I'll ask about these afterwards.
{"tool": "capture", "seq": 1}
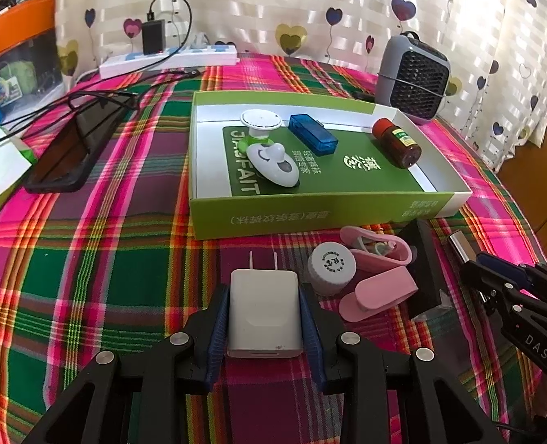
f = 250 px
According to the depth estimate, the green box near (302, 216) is 149 millimeters from the camera.
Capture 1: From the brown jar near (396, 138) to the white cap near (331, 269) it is 172 millimeters.
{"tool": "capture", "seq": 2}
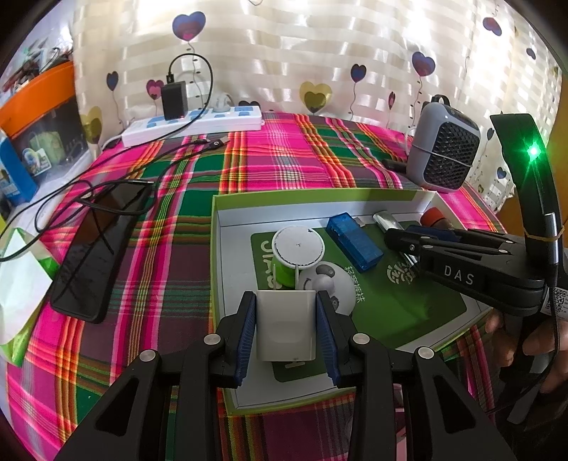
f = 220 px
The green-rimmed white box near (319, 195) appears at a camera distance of 178 millimeters.
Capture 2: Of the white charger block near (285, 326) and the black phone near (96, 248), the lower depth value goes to the white charger block.
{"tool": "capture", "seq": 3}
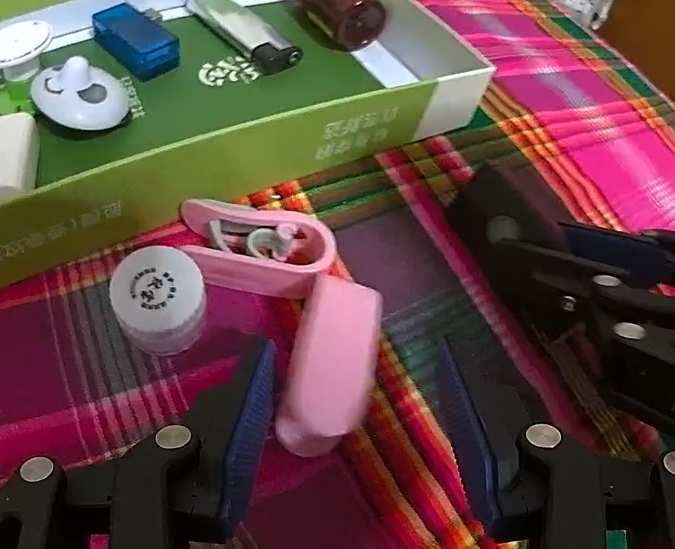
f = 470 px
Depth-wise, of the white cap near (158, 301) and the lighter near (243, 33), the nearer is the white cap.
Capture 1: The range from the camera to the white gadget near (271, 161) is 169 millimeters.
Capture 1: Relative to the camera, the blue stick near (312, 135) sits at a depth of 215 millimeters.
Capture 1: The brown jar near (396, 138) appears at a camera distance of 223 millimeters.
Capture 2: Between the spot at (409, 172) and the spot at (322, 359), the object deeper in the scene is the spot at (409, 172).
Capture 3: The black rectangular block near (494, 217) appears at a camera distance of 157 millimeters.
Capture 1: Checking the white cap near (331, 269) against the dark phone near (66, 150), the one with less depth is the white cap.
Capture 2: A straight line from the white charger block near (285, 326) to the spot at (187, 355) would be 54 millimeters long.
